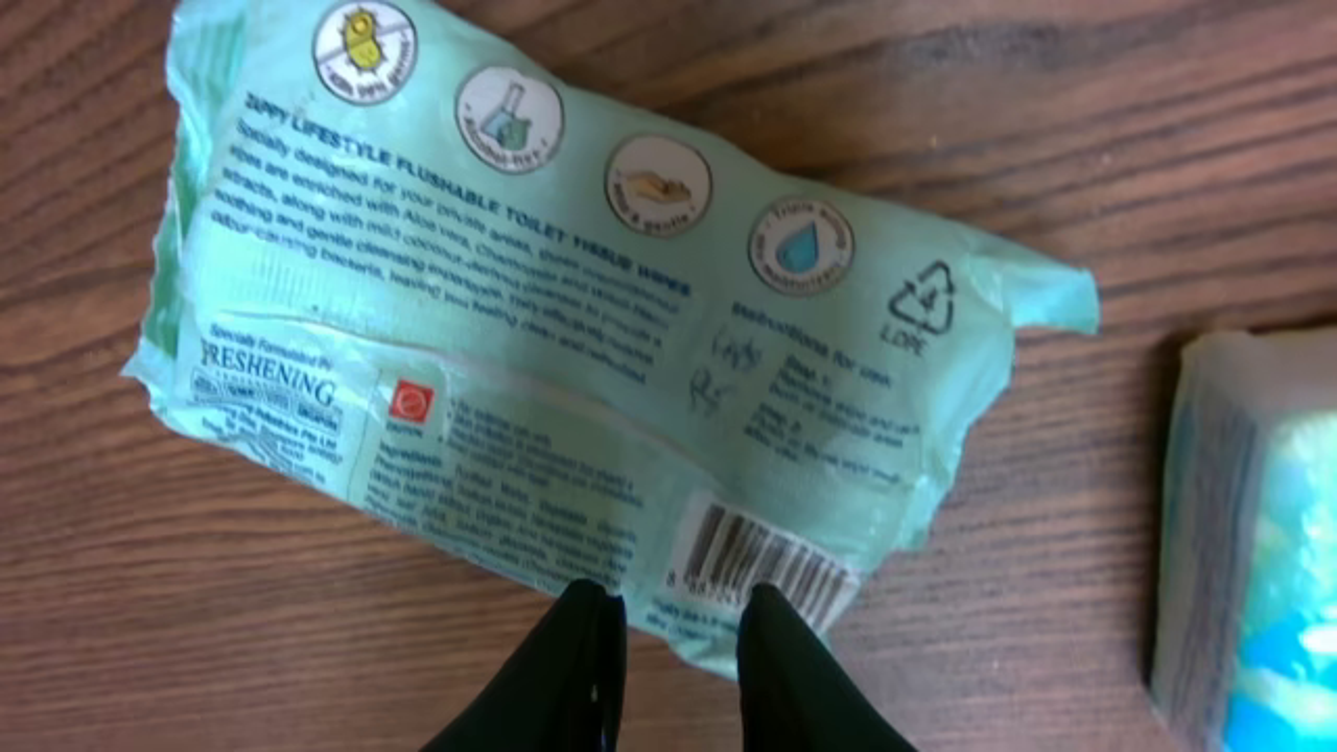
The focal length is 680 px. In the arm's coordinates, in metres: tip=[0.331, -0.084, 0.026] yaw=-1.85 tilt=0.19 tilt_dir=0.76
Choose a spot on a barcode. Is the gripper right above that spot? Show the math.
Barcode: at (736, 552)
Where the gripper would land: (679, 561)
Error right in the image ≈ 0.009 m
Error up in the image ≈ 0.002 m
Image right, in the arm's axes = (cos(yaw), sin(yaw)) = (cos(-1.85), sin(-1.85)) = (-0.276, -0.961)
Image up, in the arm's axes = (-sin(yaw), cos(yaw)) = (0.961, -0.276)
Move = error right × image right + error up × image up = 0.009 × (-0.276, -0.961) + 0.002 × (0.961, -0.276) = (-0.001, -0.009) m
Goal = tip + move = (0.331, -0.084) + (-0.001, -0.009) = (0.330, -0.093) m
Length of the move = √((-0.001)² + (-0.009)²) = 0.009 m
Lined up (within 0.02 m)? 0.009 < 0.02, so yes
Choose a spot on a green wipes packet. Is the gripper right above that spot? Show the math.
Green wipes packet: at (623, 356)
Where the gripper would land: (679, 561)
Error right in the image ≈ -0.008 m
Error up in the image ≈ 0.033 m
Image right, in the arm's axes = (cos(yaw), sin(yaw)) = (cos(-1.85), sin(-1.85)) = (-0.276, -0.961)
Image up, in the arm's axes = (-sin(yaw), cos(yaw)) = (0.961, -0.276)
Move = error right × image right + error up × image up = -0.008 × (-0.276, -0.961) + 0.033 × (0.961, -0.276) = (0.034, -0.001) m
Goal = tip + move = (0.331, -0.084) + (0.034, -0.001) = (0.365, -0.085) m
Length of the move = √(0.034² + (-0.001)²) = 0.034 m
Lined up (within 0.02 m)? 0.034 ≥ 0.02, so no
